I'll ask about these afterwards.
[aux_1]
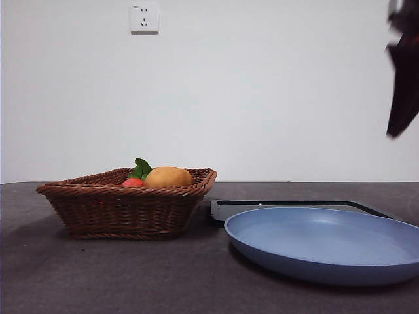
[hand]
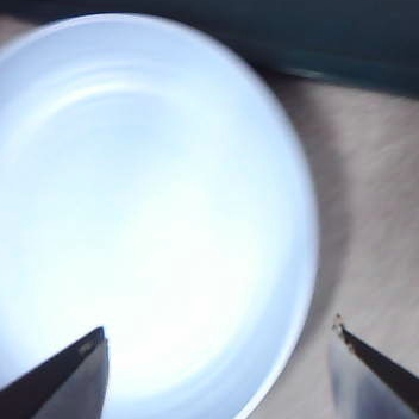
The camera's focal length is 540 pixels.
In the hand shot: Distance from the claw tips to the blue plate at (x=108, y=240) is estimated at 5 inches.
